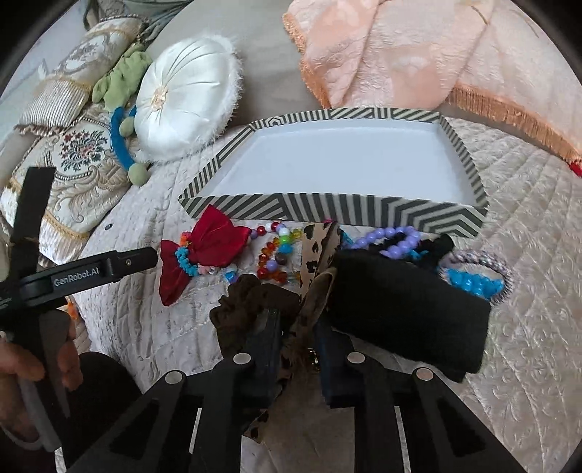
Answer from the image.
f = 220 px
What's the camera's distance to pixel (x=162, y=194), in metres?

about 0.372 m

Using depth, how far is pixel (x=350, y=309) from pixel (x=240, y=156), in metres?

about 0.325 m

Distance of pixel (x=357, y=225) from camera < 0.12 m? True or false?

false

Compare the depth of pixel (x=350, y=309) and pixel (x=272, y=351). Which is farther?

pixel (x=350, y=309)

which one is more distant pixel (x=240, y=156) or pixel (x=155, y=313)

pixel (x=240, y=156)

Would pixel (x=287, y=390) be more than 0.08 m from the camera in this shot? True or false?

true

